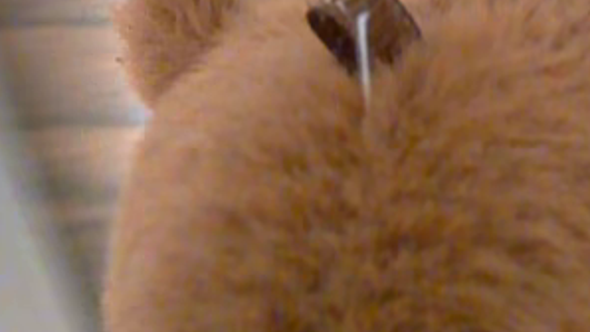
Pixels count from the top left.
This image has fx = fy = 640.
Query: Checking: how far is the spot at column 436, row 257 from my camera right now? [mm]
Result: Depth: 60 mm.
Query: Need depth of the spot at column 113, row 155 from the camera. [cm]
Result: About 16.5 cm.
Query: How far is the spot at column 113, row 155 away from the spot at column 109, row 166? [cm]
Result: Best guess: 0.4 cm.
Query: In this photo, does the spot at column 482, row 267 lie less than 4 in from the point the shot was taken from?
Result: Yes
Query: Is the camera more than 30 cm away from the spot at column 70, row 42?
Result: No
